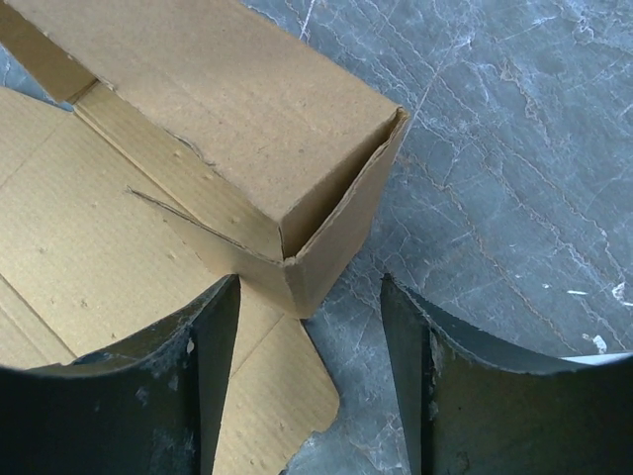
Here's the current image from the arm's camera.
the cardboard at (221, 152) horizontal offset from tool tip (cm) = left: 2
